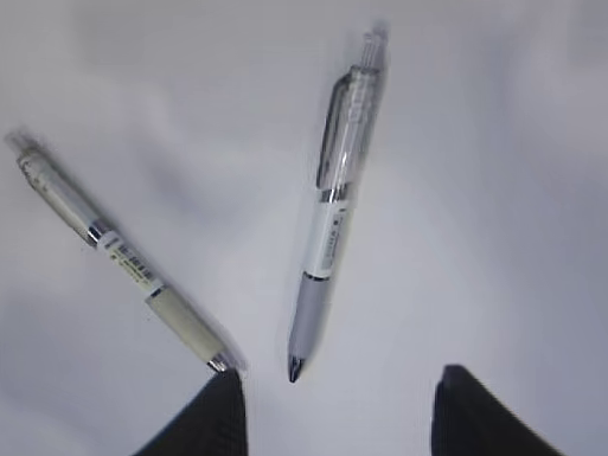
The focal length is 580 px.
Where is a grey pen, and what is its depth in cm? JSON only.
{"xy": [332, 230], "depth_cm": 22.9}
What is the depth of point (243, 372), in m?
0.276
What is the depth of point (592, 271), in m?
0.217
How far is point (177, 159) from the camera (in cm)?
24.8
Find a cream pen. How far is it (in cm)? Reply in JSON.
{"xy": [121, 259], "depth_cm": 26.0}
